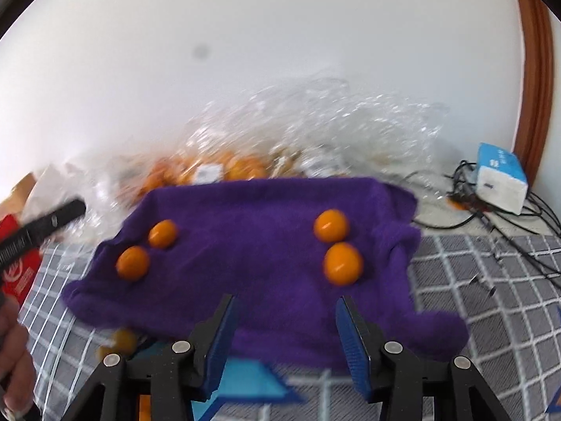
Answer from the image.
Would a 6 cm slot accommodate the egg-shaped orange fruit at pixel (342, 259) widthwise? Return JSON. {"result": true}
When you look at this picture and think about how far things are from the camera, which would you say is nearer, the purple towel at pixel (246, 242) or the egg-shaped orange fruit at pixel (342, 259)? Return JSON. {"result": "egg-shaped orange fruit"}
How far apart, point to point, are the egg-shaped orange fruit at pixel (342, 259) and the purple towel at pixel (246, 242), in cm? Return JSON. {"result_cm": 11.5}
